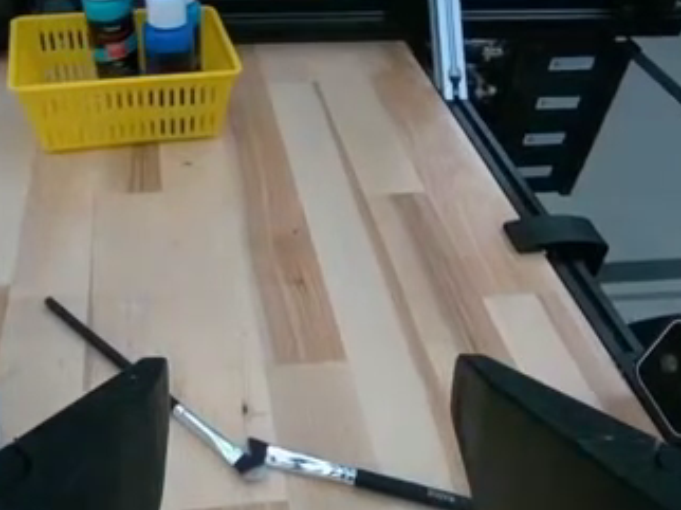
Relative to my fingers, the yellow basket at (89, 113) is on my left.
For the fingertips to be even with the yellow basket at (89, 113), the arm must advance 37.1 cm.
